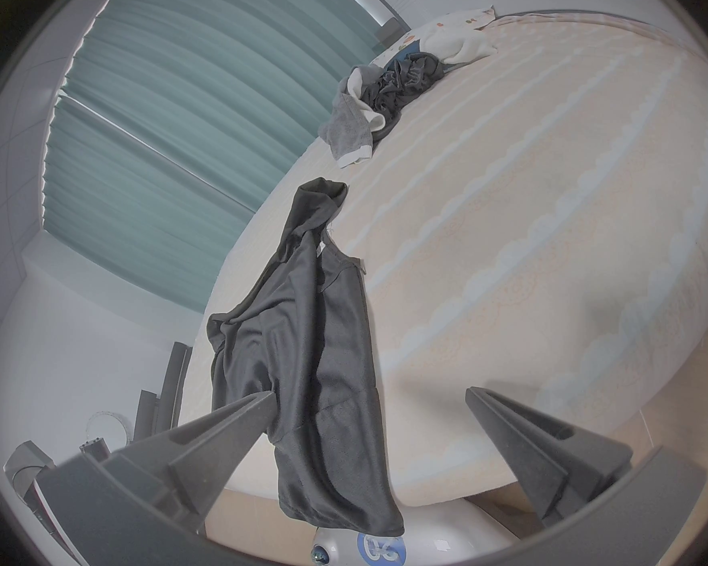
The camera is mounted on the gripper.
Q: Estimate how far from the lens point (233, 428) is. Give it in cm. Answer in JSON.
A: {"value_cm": 5.8}
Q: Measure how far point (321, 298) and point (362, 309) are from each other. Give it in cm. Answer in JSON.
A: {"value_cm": 7.2}
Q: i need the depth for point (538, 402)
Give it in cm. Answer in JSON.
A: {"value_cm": 7.1}
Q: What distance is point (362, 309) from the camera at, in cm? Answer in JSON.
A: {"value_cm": 18.1}
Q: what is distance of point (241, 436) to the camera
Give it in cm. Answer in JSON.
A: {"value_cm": 6.1}
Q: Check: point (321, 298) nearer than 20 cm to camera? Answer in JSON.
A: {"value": false}
